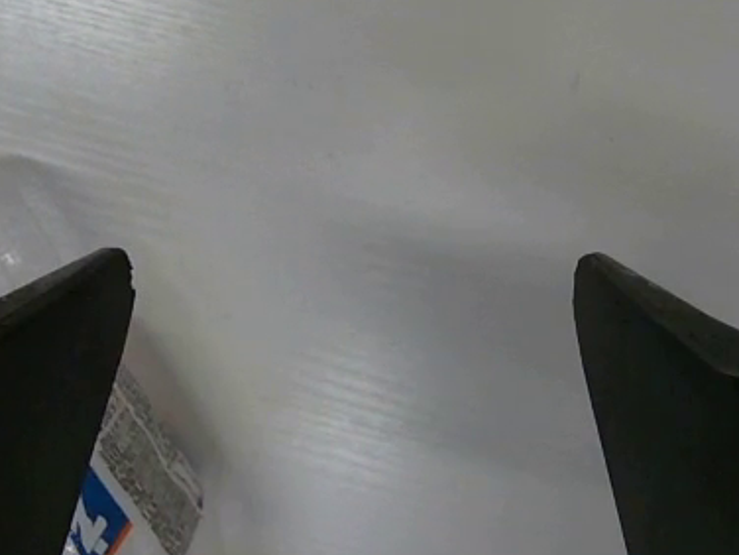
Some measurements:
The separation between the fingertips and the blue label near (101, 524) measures 12.4 cm.
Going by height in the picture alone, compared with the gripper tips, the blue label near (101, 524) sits lower.
